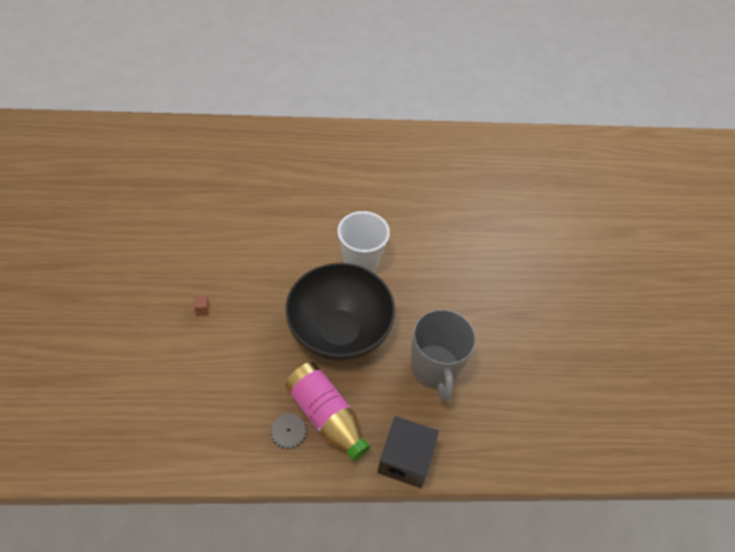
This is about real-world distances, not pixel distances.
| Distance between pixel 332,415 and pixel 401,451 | 10 centimetres |
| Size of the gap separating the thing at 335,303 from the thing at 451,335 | 3 centimetres |
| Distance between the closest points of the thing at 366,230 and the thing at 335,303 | 1 centimetre |
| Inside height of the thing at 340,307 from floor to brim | 6 centimetres |
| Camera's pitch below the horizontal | 55° |
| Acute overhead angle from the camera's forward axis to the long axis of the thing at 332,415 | 43° |
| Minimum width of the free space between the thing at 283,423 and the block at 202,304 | 20 centimetres |
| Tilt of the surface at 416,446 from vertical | 90° |
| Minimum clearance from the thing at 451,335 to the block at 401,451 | 5 centimetres |
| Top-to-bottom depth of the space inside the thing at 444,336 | 9 centimetres |
